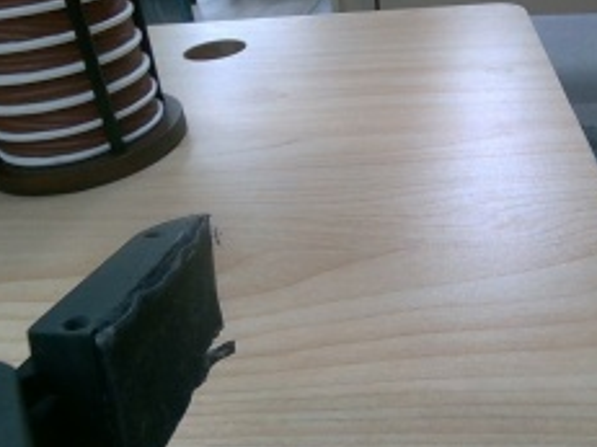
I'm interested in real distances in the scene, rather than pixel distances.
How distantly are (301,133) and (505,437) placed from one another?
0.205 metres

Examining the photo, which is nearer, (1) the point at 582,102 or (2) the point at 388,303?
(2) the point at 388,303

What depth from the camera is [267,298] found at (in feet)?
0.664

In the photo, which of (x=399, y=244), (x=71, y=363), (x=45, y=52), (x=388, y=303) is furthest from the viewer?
(x=45, y=52)

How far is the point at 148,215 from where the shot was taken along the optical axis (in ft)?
0.863

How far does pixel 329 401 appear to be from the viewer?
0.162 metres

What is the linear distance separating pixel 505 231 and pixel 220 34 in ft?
1.180

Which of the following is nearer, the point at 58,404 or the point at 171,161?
the point at 58,404

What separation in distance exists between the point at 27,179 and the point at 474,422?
0.240 m

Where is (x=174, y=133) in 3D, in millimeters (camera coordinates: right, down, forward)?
(-65, -49, 318)

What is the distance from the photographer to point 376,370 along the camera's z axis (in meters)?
0.167

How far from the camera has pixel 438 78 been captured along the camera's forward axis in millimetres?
346

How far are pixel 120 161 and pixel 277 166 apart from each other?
78 millimetres

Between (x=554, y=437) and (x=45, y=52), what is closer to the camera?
(x=554, y=437)

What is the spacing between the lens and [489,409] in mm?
148

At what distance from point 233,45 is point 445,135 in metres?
0.240

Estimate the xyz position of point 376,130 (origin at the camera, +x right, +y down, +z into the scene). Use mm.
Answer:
(42, -50, 299)

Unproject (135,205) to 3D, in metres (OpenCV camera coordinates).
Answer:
(-0.073, -0.008, 0.274)

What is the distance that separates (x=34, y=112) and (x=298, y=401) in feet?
0.643

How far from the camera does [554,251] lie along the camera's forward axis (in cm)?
19.4

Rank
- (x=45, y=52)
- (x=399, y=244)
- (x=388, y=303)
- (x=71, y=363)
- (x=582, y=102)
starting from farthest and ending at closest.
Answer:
(x=582, y=102)
(x=45, y=52)
(x=399, y=244)
(x=388, y=303)
(x=71, y=363)

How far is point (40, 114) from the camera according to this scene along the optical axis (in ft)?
0.920

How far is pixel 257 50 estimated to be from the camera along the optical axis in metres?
0.445
